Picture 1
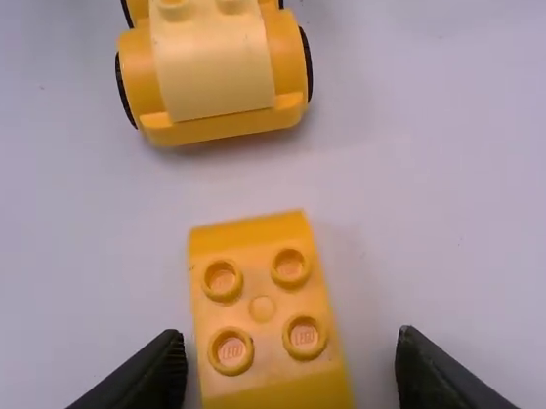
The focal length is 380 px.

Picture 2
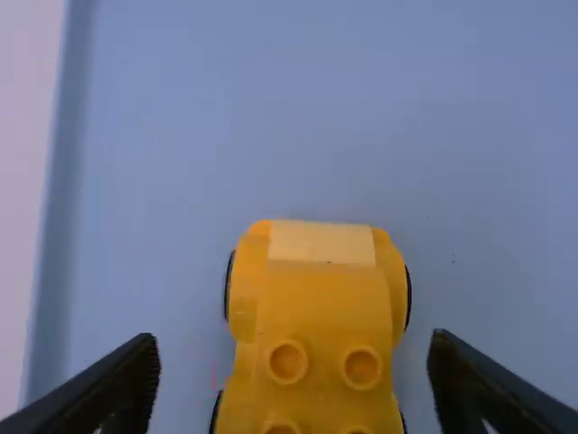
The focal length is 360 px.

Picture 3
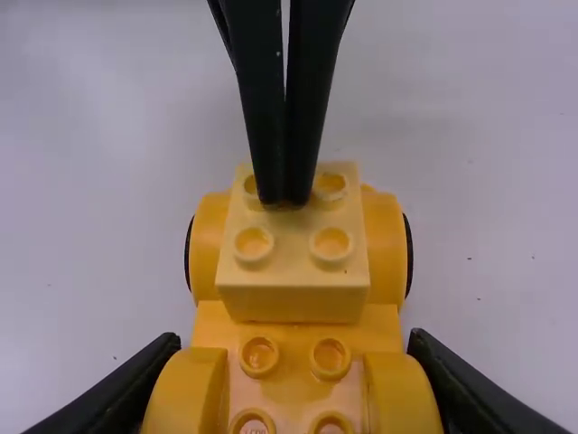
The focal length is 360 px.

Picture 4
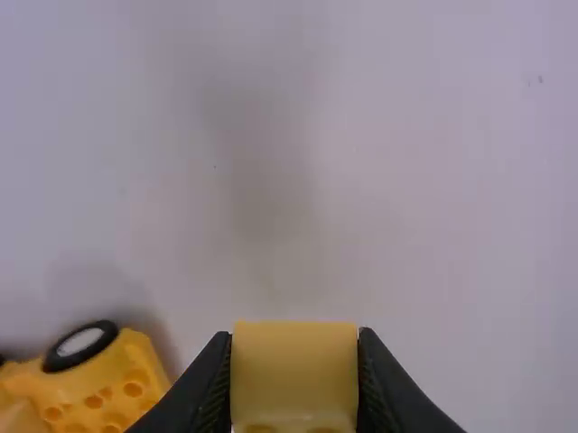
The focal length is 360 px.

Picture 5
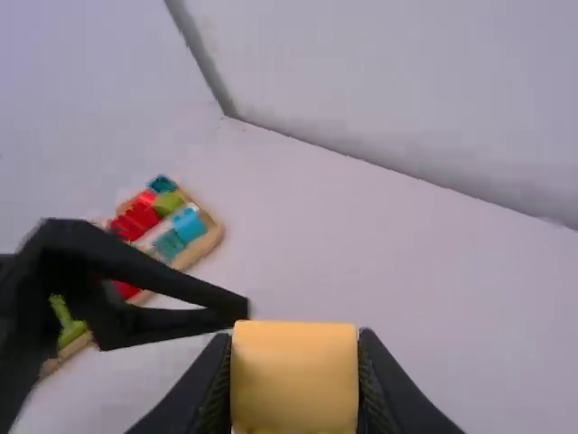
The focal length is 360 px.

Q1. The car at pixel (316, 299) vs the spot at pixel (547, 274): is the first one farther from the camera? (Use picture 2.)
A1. nope

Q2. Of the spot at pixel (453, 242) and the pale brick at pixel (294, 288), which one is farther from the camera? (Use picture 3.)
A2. spot at pixel (453, 242)

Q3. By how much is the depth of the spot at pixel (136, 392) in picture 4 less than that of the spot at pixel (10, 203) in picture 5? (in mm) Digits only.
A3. 506

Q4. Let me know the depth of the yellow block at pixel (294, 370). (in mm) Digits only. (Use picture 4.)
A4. 85

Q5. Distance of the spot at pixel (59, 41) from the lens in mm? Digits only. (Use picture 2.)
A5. 175

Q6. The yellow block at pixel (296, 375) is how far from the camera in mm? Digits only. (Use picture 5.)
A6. 84

